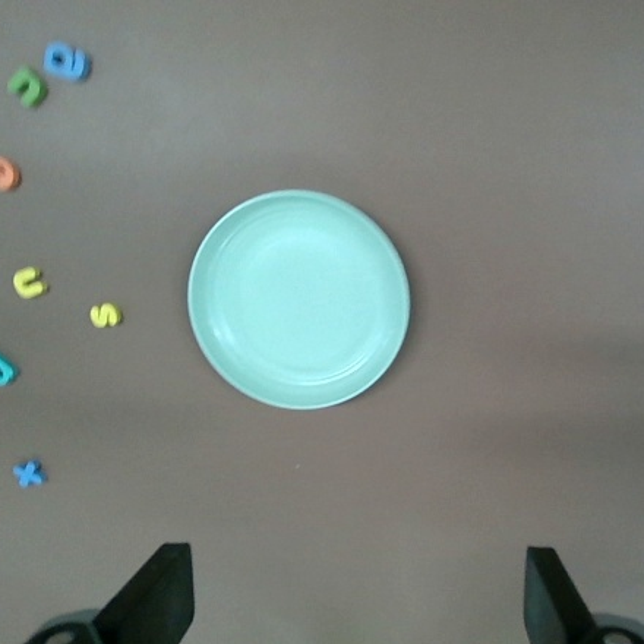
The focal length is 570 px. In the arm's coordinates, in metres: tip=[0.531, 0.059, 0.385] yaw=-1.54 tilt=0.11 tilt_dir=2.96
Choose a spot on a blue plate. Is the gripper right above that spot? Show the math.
Blue plate: at (299, 296)
Spot straight below the gripper: (395, 328)
Error right in the image: about -0.089 m
Error up in the image: about 0.029 m
Image right, in the arm's axes = (cos(yaw), sin(yaw)) = (cos(-1.54), sin(-1.54)) = (0.031, -1.000)
Image up, in the arm's axes = (-sin(yaw), cos(yaw)) = (1.000, 0.031)
Move = error right * image right + error up * image up = -0.089 * (0.031, -1.000) + 0.029 * (1.000, 0.031) = (0.026, 0.090) m
New position = tip + move = (0.531, 0.059) + (0.026, 0.090) = (0.557, 0.149) m
Distance to move = sqrt(0.026^2 + 0.090^2) = 0.094 m
Lined up (within 0.02 m)? 0.094 >= 0.02, so no
